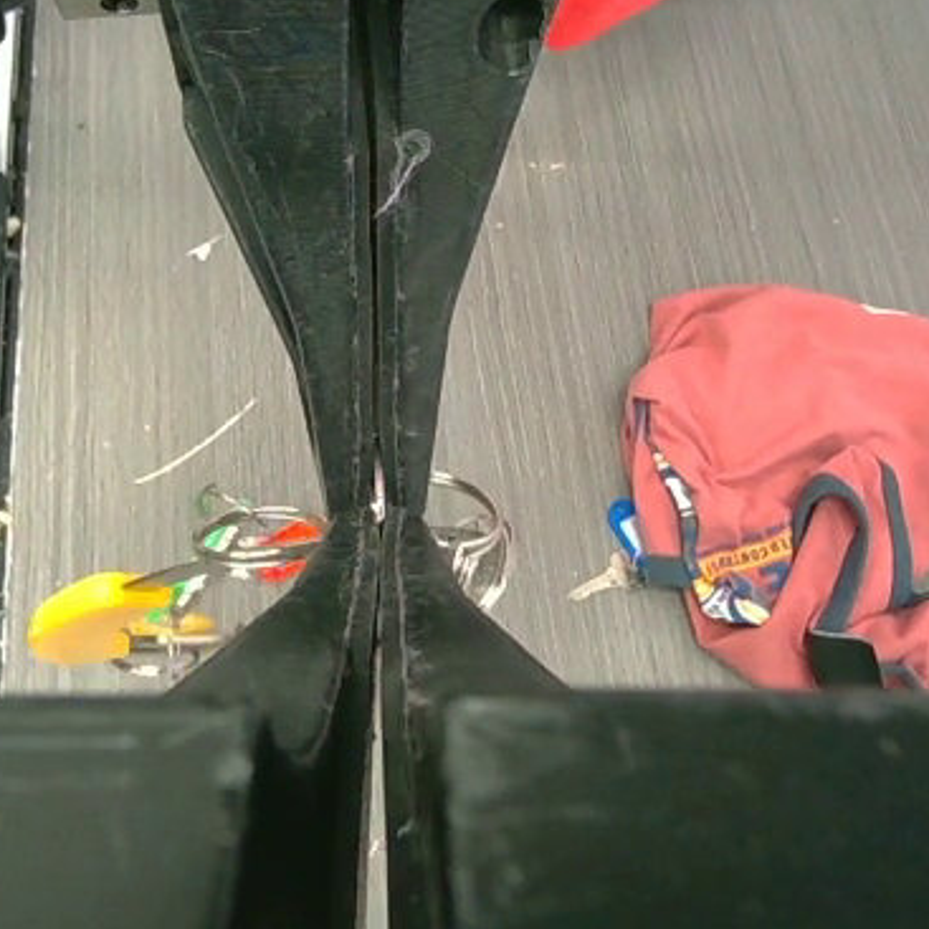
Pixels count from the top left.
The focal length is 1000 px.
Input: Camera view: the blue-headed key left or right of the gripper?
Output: Hmm, right.
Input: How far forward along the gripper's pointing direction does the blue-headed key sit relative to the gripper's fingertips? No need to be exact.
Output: That'd be 23 centimetres.
